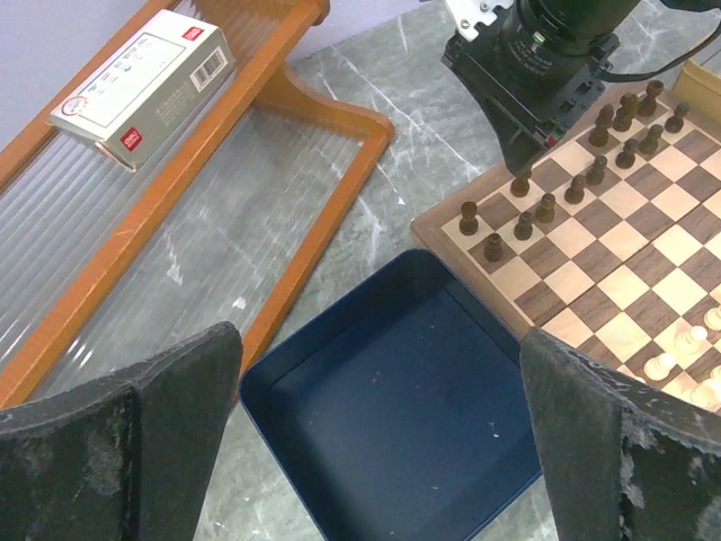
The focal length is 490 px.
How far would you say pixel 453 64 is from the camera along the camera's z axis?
0.324m

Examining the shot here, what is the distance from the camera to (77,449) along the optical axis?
0.253ft

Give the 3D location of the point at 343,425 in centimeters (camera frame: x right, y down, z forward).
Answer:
(-1.3, 12.4, 39.0)

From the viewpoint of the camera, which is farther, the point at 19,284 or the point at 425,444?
the point at 425,444

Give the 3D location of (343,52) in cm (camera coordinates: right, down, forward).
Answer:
(-2.0, -26.3, 59.0)

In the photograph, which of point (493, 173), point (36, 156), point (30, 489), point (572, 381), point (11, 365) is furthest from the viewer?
point (493, 173)

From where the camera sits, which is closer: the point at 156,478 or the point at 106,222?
the point at 156,478

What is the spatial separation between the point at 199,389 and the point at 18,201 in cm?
31.2

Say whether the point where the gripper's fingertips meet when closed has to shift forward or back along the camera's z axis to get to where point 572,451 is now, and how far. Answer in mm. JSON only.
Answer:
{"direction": "back", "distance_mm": 49}

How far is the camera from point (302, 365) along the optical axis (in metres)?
0.418

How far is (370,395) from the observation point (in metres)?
0.396

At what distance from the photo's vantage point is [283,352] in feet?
1.264

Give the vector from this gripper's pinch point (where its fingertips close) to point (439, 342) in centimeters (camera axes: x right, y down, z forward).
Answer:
(6.1, 4.2, 25.6)

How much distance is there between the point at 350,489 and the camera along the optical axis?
36.7cm

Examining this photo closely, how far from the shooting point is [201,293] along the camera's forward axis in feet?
1.542

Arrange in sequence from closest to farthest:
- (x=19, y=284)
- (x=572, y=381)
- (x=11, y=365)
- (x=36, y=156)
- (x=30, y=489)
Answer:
(x=30, y=489) → (x=572, y=381) → (x=11, y=365) → (x=19, y=284) → (x=36, y=156)

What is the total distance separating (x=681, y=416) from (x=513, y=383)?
31.7cm

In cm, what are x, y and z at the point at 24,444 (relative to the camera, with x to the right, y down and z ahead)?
(-4.4, 2.3, 6.6)

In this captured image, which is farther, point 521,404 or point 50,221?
point 521,404

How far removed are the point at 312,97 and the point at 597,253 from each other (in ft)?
1.035

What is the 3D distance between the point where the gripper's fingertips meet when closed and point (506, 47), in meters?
0.231

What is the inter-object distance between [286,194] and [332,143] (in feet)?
0.251

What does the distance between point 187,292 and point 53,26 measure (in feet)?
0.919

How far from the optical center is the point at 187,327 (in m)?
0.456

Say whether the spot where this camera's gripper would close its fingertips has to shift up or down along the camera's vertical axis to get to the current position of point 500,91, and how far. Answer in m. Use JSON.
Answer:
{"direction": "up", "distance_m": 0.137}

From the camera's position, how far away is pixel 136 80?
1.087 ft

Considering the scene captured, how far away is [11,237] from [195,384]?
0.975 ft
